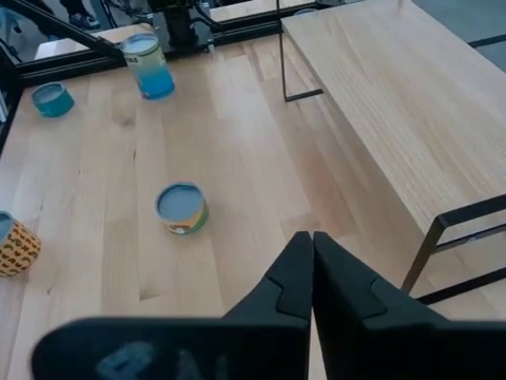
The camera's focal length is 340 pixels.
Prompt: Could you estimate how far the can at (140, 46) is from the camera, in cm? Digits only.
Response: 58.4

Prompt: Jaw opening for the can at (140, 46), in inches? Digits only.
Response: 2.4

